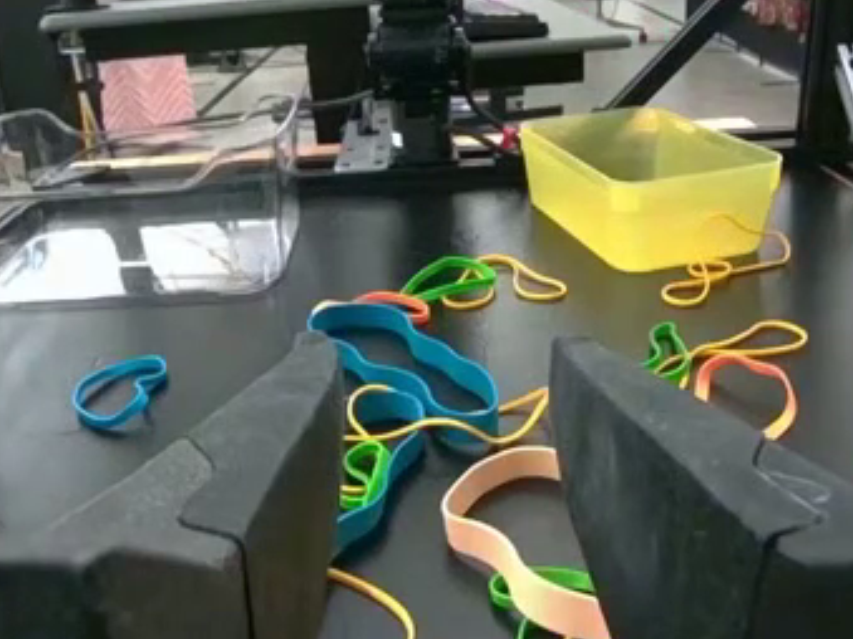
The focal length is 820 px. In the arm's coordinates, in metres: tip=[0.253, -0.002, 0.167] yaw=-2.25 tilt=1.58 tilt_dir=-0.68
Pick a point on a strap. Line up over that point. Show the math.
Strap: at (147, 368)
Going straight down, the gripper lands: below the image
Offset right in the image ≈ -0.155 m
Offset up in the image ≈ 0.322 m
Image right, in the arm's axes = (cos(yaw), sin(yaw)) = (cos(-2.25), sin(-2.25)) = (-0.628, -0.778)
Image up, in the arm's axes = (-sin(yaw), cos(yaw)) = (0.778, -0.628)
Move = offset right × image right + offset up × image up = -0.155 × (-0.628, -0.778) + 0.322 × (0.778, -0.628) = (0.348, -0.082) m
New position = tip + move = (0.253, -0.002) + (0.348, -0.082) = (0.601, -0.084) m
Length of the move = √(0.348² + (-0.082)²) = 0.358 m
Lined up already (within 0.02 m)? 0.358 ≥ 0.02, so no
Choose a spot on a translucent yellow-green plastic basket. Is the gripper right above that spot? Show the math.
Translucent yellow-green plastic basket: at (627, 202)
Going straight down, the gripper lands: below the image
Offset right in the image ≈ 0.144 m
Offset up in the image ≈ 0.401 m
Image right, in the arm's axes = (cos(yaw), sin(yaw)) = (cos(-2.25), sin(-2.25)) = (-0.628, -0.778)
Image up, in the arm's axes = (-sin(yaw), cos(yaw)) = (0.778, -0.628)
Move = offset right × image right + offset up × image up = 0.144 × (-0.628, -0.778) + 0.401 × (0.778, -0.628) = (0.222, -0.364) m
New position = tip + move = (0.253, -0.002) + (0.222, -0.364) = (0.475, -0.366) m
Length of the move = √(0.222² + (-0.364)²) = 0.426 m
Lined up (within 0.02 m)? 0.426 ≥ 0.02, so no
